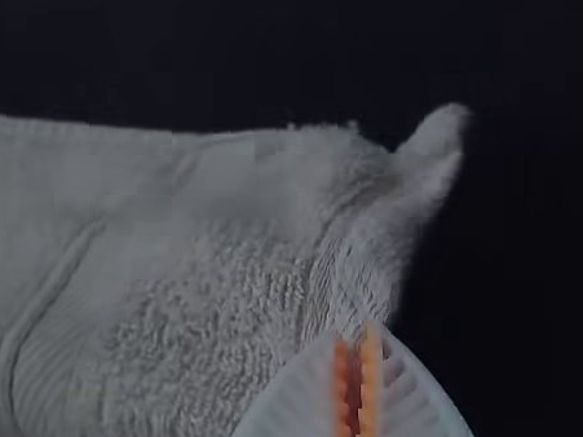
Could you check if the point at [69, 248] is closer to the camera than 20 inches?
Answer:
Yep
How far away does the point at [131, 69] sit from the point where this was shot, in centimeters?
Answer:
27.3 centimeters
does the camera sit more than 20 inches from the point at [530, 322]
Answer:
Nope
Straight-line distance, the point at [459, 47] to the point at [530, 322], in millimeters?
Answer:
95 millimeters
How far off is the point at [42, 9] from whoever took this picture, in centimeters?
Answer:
31.0 centimeters
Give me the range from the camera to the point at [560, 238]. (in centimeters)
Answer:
19.7 centimeters
